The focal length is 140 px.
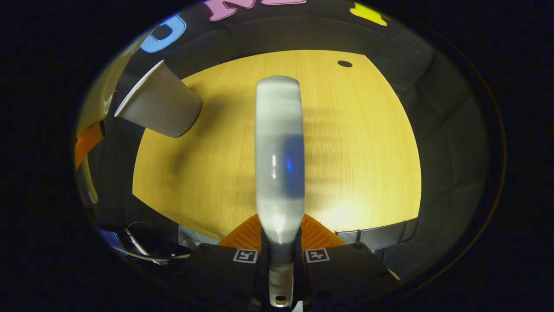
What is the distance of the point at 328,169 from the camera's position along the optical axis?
26.4 cm

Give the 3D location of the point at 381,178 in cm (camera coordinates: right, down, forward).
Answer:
(22.1, 4.6, 23.6)

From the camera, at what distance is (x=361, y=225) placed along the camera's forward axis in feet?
0.732

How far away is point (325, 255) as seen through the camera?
61mm

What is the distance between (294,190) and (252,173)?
20.8 cm

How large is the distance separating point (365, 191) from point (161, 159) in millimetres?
618

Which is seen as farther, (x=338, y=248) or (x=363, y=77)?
(x=363, y=77)

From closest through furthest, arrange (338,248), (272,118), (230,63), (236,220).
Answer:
(338,248), (272,118), (236,220), (230,63)

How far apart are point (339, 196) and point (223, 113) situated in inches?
14.53

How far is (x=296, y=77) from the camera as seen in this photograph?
1.086 ft

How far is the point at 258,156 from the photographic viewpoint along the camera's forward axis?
99mm

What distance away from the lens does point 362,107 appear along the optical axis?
276 millimetres

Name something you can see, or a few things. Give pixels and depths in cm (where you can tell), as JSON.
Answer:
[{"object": "wooden table", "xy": [367, 151], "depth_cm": 25.4}, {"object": "dustpan", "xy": [97, 99]}, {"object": "bin", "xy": [160, 104]}, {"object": "small broom", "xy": [279, 151], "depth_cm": 9.3}]

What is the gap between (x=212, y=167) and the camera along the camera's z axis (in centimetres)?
31.5

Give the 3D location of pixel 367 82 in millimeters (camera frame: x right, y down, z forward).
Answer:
(261, -254, 285)

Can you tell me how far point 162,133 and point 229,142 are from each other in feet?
0.845

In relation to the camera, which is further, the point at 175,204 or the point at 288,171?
the point at 175,204

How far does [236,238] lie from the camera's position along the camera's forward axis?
0.285 ft
